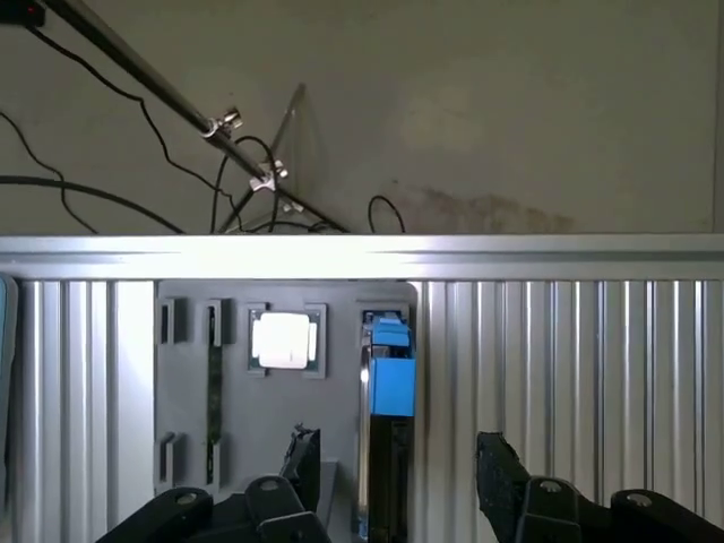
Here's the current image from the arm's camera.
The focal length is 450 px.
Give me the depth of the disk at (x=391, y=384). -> About 8 inches
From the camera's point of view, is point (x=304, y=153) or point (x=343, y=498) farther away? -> Point (x=304, y=153)
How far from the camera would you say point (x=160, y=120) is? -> About 48 inches
